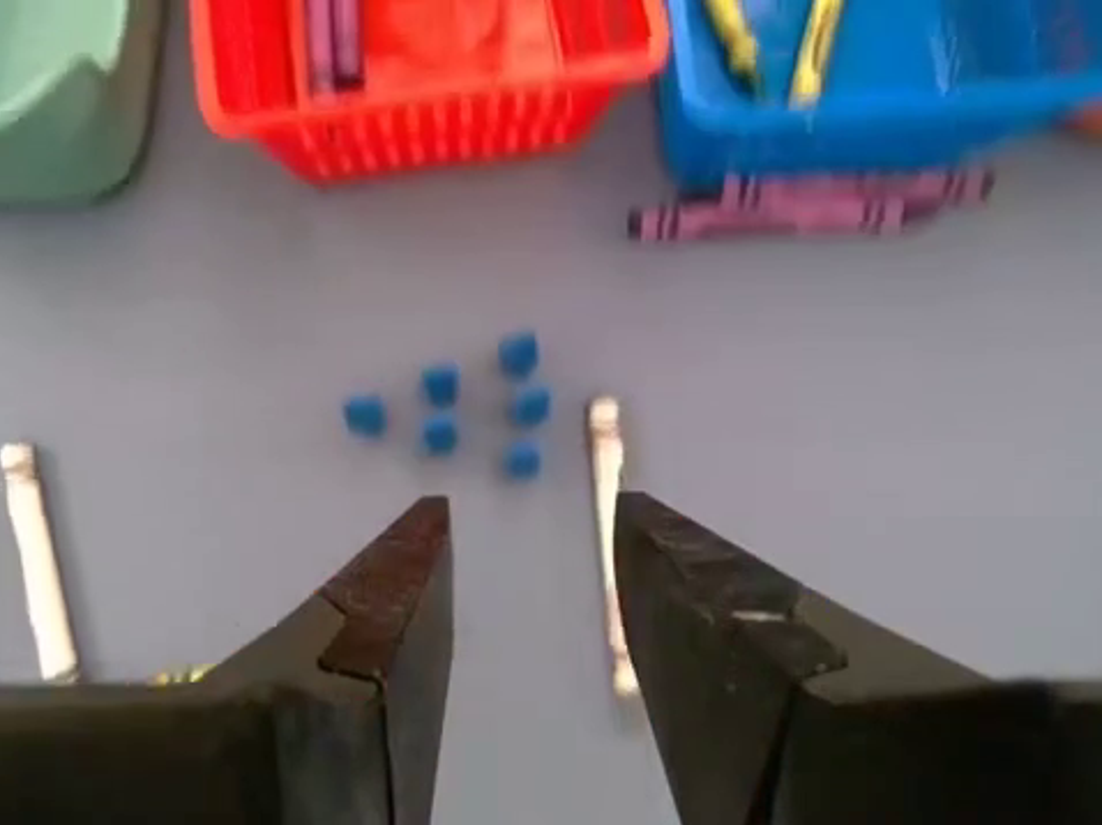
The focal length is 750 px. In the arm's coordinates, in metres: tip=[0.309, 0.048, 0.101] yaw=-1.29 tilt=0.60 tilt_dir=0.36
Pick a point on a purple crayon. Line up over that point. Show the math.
Purple crayon: pixel (808, 208)
Spot straight below the gripper: (519, 567)
Error right in the image ≈ 0.086 m
Error up in the image ≈ 0.102 m
Image right, in the arm's axes = (cos(yaw), sin(yaw)) = (cos(-1.29), sin(-1.29)) = (0.277, -0.961)
Image up, in the arm's axes = (-sin(yaw), cos(yaw)) = (0.961, 0.277)
Move = error right × image right + error up × image up = 0.086 × (0.277, -0.961) + 0.102 × (0.961, 0.277) = (0.122, -0.054) m
Goal = tip + move = (0.309, 0.048) + (0.122, -0.054) = (0.431, -0.006) m
Distance to move = √(0.122² + (-0.054)²) = 0.133 m
Lined up already (within 0.02 m)? 0.133 ≥ 0.02, so no
